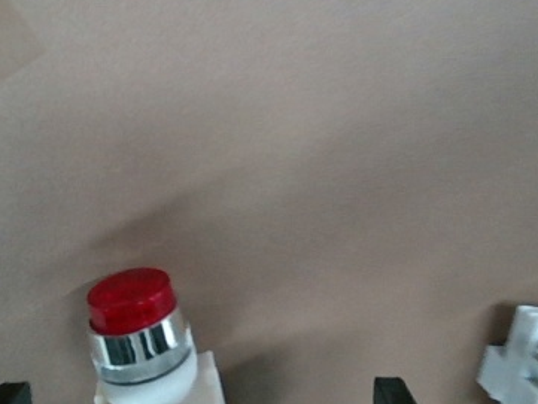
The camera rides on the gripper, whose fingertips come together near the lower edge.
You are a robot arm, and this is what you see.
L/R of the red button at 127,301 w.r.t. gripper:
Left
